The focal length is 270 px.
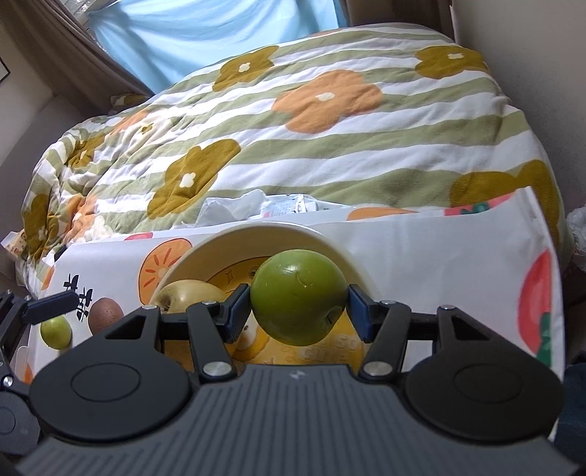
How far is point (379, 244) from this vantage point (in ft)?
0.70

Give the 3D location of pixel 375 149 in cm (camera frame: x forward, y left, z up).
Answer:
(50.8, -15.7, 15.0)

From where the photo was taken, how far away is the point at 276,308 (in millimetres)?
118

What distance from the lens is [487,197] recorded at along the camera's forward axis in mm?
373

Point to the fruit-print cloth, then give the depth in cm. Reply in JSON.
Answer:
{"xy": [421, 249], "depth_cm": 19.9}

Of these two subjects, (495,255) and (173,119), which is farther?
(173,119)

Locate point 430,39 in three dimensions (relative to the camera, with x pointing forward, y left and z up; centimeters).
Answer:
(69.9, -46.6, 64.8)

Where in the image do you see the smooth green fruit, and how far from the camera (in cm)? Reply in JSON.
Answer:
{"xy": [299, 297], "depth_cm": 11.6}

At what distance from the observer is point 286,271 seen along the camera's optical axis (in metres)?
0.12

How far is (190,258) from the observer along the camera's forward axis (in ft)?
0.73

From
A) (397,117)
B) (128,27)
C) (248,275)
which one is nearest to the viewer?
(248,275)

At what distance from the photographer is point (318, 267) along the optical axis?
0.12m

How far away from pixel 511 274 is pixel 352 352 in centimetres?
13.2

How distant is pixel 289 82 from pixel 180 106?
477 mm

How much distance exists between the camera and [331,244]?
0.19 meters

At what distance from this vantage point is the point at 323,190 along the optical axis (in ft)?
1.63

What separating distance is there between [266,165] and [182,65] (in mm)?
1192

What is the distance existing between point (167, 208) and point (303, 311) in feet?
2.02

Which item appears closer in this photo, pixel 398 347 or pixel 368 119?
pixel 398 347
